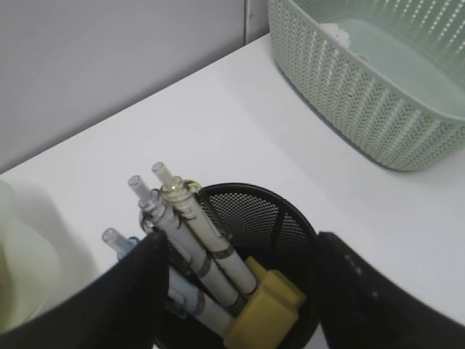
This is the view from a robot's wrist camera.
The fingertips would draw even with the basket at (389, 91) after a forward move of 12.2 centimeters.
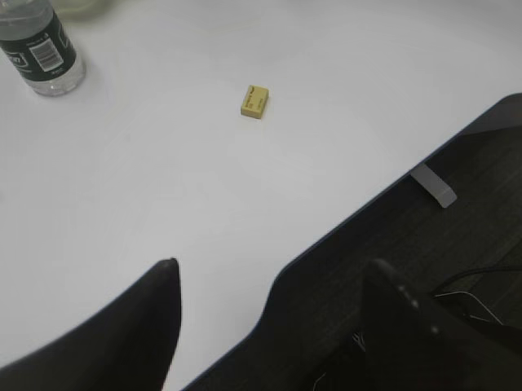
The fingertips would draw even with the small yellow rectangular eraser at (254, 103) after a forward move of 30.0 centimeters.
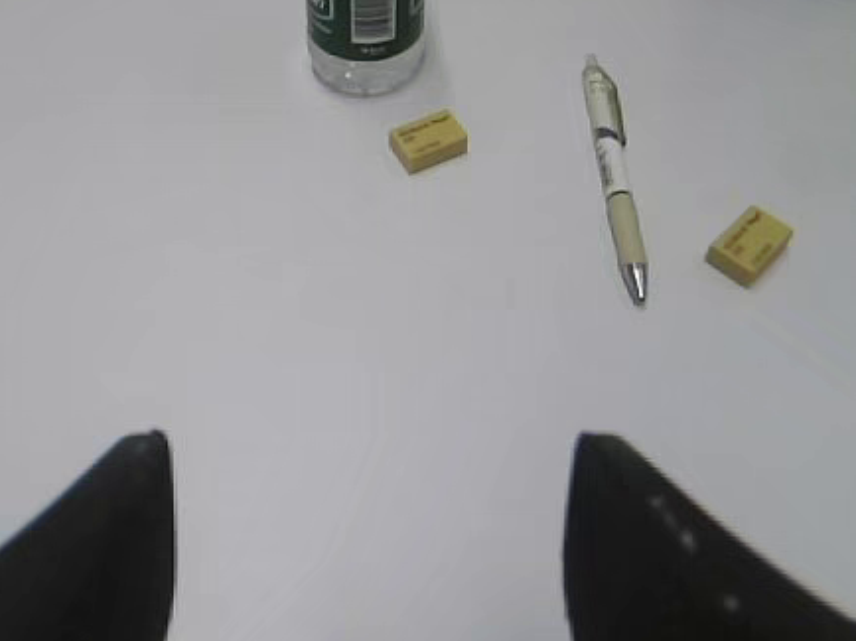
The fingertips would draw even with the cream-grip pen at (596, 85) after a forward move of 37.0 centimeters.
